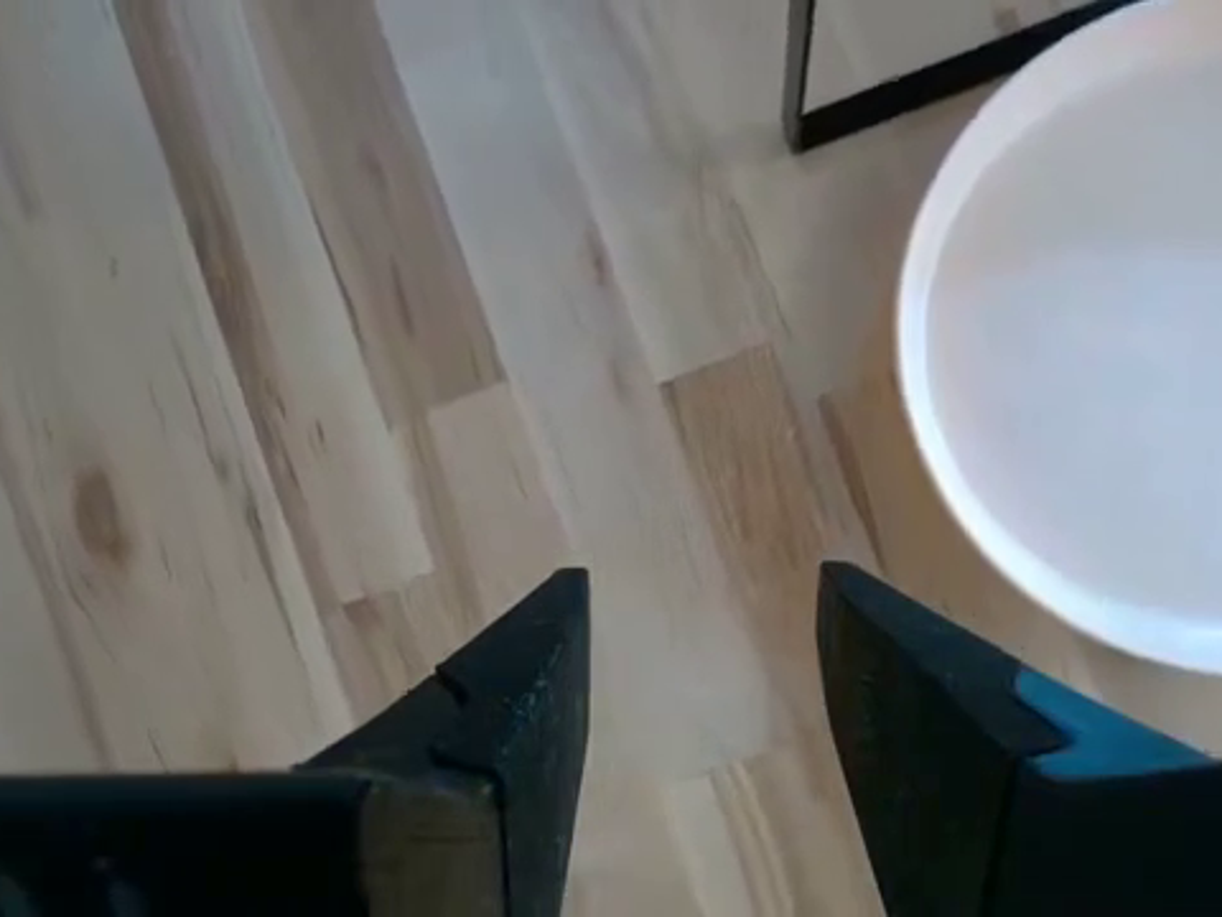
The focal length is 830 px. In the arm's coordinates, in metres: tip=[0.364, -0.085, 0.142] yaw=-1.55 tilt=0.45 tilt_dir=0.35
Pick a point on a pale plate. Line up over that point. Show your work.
Pale plate: pixel (1187, 345)
Going straight down, the gripper lands at: (738, 549)
Gap right in the picture ≈ 0.131 m
Gap up in the picture ≈ 0.059 m
Picture right, in the arm's axes = (cos(yaw), sin(yaw)) = (cos(-1.55), sin(-1.55)) = (0.021, -1.000)
Picture up, in the arm's axes = (-sin(yaw), cos(yaw)) = (1.000, 0.021)
Move = gap right × picture right + gap up × picture up = 0.131 × (0.021, -1.000) + 0.059 × (1.000, 0.021) = (0.062, -0.130) m
Target = tip + move = (0.364, -0.085) + (0.062, -0.130) = (0.426, -0.215) m
Length of the move = √(0.062² + (-0.130)²) = 0.144 m
Lined up to begin with (within 0.02 m)? 0.144 ≥ 0.02, so no
